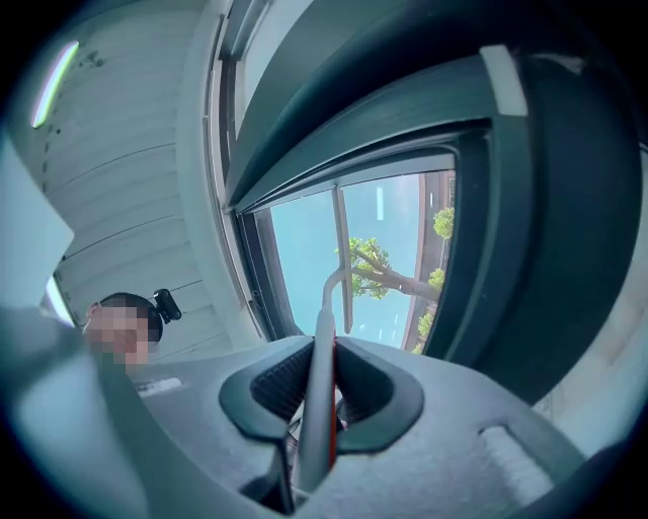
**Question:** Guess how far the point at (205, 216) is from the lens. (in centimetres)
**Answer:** I'd estimate 104.2 cm.

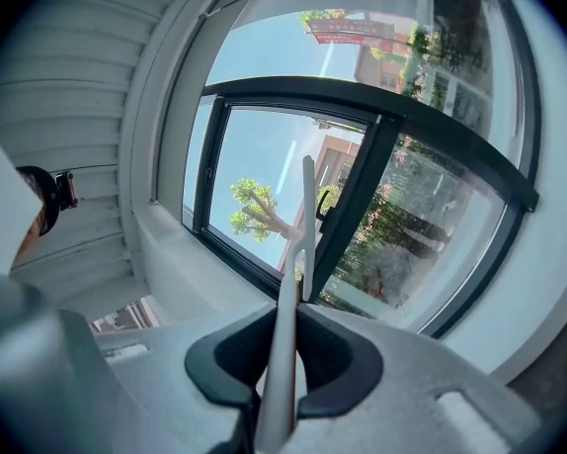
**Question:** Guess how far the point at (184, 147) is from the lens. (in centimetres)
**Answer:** I'd estimate 75.9 cm.

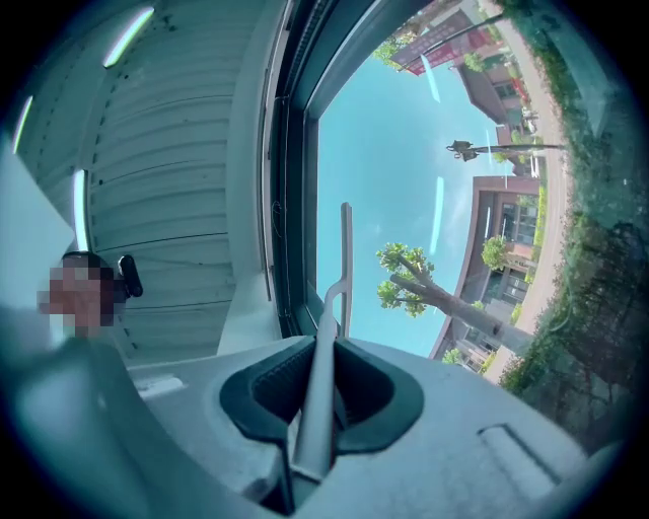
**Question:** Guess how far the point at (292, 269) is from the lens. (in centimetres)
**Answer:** I'd estimate 51.2 cm.

